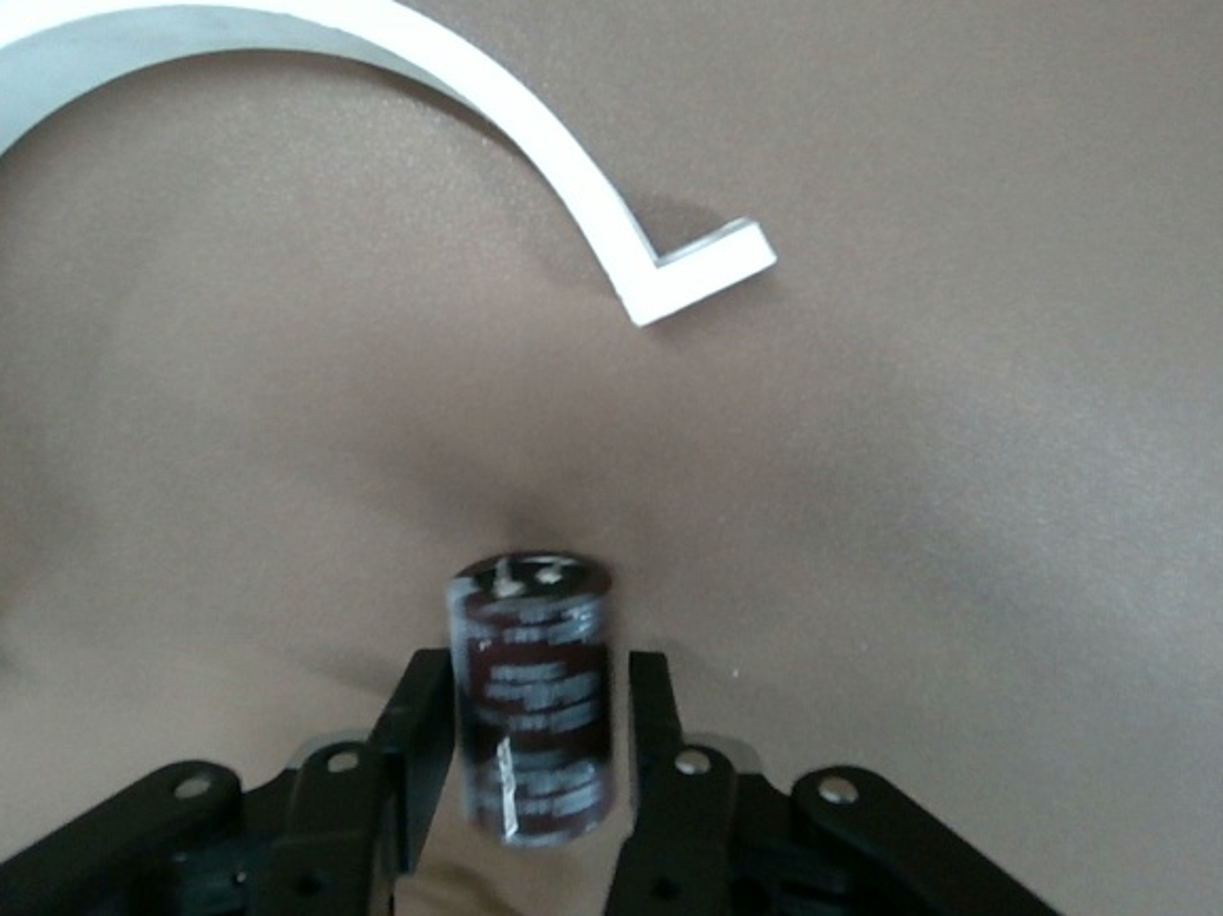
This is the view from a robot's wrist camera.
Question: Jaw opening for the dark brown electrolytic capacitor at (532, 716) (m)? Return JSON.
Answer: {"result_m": 0.028}

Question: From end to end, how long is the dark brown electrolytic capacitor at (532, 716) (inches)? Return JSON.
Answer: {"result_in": 2.0}

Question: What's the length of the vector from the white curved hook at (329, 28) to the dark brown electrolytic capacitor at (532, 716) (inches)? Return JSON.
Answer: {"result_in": 4.7}

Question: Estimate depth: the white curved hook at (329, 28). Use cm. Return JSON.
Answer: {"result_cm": 13.2}

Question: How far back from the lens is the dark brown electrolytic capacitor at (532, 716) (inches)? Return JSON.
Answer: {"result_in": 5.5}

